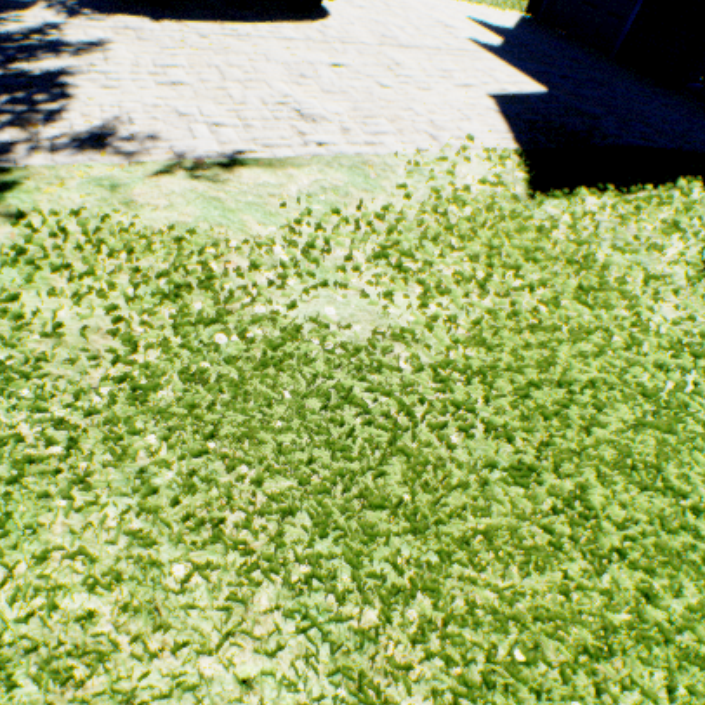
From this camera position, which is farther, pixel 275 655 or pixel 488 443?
pixel 488 443

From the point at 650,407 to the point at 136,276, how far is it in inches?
184

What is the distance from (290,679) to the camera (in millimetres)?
2727

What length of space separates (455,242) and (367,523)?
13.2ft

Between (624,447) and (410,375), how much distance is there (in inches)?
67.5

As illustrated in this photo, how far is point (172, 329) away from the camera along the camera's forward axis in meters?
4.52

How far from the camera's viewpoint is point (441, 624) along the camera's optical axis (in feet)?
10.3

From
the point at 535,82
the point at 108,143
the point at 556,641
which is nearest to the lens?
the point at 556,641

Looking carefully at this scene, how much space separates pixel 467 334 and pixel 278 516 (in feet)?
8.43

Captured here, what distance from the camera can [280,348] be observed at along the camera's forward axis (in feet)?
14.8

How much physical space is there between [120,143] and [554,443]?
601 centimetres

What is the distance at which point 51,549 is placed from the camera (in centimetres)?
308

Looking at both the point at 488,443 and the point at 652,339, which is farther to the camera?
the point at 652,339

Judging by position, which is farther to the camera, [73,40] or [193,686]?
[73,40]

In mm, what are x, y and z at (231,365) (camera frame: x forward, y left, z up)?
(4283, 949, -113)

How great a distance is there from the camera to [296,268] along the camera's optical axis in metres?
5.44

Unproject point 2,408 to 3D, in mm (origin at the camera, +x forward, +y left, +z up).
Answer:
(3749, 2473, -403)

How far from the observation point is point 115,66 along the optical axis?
8.73m

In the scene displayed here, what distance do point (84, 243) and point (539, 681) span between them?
5.06 metres

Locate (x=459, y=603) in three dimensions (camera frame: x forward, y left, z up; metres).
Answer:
(3.26, -0.64, -1.51)

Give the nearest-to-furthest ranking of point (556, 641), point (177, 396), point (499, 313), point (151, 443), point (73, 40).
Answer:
point (556, 641) → point (151, 443) → point (177, 396) → point (499, 313) → point (73, 40)

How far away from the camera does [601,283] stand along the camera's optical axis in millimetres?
6390

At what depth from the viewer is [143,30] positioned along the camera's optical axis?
1024cm
